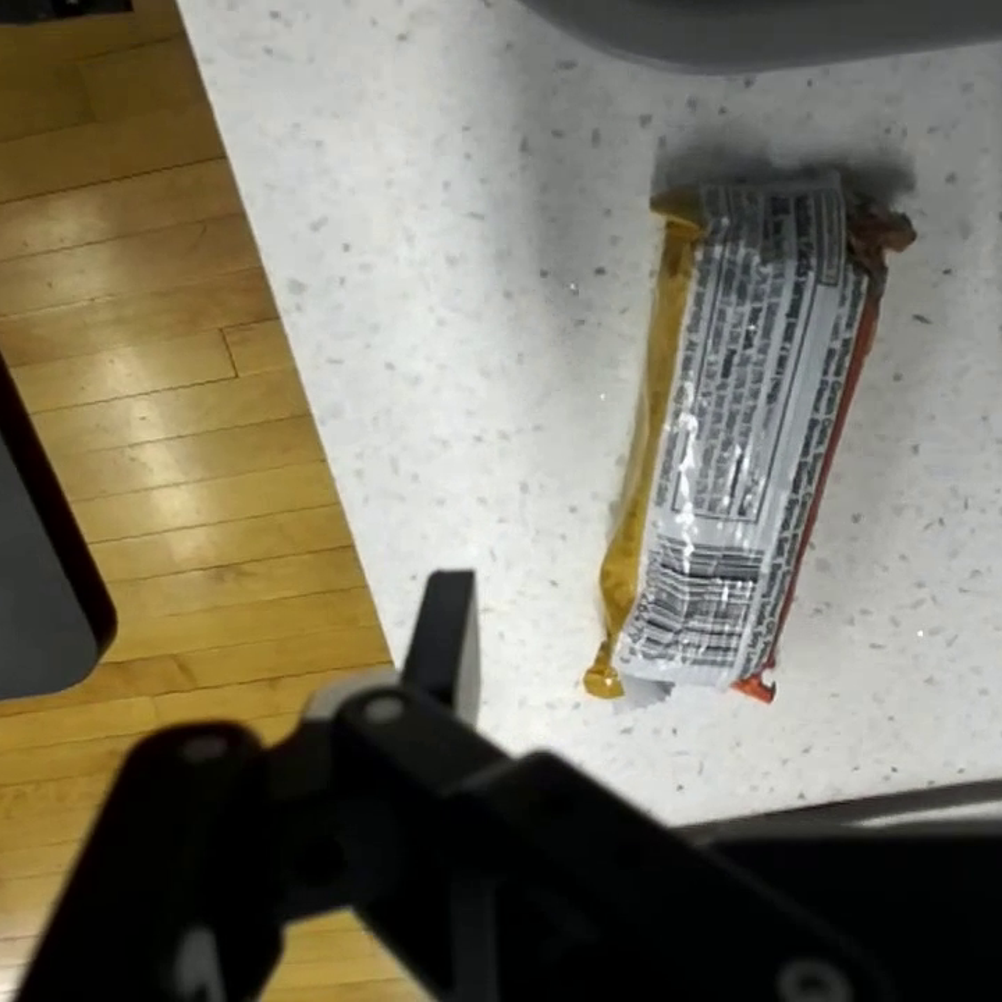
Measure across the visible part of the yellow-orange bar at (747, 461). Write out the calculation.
Real size: about 11.2 cm
Edge pixels: (715, 686), (789, 172)
Apparent size = sqrt((789 - 715)^2 + (686 - 172)^2) = 519 px
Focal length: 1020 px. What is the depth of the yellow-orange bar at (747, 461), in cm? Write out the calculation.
Distance from the camera = focal length * real size / apparent size = 1020 * 11.2 / 519 = 22.0 cm
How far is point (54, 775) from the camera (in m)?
1.457
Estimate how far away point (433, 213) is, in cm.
21.1
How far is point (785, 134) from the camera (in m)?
0.201
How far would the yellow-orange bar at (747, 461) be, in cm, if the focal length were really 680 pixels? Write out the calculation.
Distance from the camera = focal length * real size / apparent size = 680 * 11.2 / 519 = 14.7 cm
